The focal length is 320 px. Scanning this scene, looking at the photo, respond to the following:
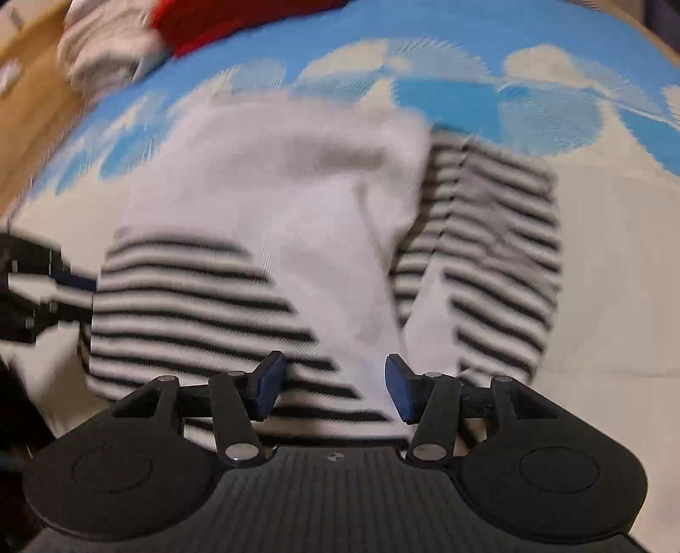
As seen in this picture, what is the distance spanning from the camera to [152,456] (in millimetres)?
49

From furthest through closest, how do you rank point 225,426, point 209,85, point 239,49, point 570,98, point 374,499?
point 239,49 > point 209,85 > point 570,98 > point 225,426 > point 374,499

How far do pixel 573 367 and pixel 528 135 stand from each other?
0.236 metres

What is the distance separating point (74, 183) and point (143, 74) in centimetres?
54.8

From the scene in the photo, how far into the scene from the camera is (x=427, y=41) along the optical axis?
40.8cm

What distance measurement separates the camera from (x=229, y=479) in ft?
0.160

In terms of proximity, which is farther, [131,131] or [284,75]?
[131,131]

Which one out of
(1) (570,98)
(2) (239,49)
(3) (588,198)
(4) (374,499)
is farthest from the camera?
(2) (239,49)

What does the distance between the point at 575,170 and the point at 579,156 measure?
0.028 metres

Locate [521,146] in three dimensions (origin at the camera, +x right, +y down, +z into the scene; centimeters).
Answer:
(18.1, -13.9, 25.5)

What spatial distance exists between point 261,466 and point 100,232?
477 mm

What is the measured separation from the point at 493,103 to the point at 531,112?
0.047 meters

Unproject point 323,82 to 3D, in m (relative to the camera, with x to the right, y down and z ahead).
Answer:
(-0.022, -0.296, 0.394)

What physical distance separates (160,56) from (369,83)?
0.842m

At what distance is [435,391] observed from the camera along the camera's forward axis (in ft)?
0.282

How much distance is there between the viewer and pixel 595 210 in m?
0.206

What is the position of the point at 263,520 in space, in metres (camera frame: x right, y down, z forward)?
(-0.012, 0.037, 0.040)

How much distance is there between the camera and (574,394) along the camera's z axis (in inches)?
6.05

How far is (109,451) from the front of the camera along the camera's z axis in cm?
4.7

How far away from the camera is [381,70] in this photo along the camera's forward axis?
14.90 inches

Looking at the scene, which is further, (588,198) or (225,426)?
(588,198)

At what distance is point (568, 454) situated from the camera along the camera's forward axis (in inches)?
1.85
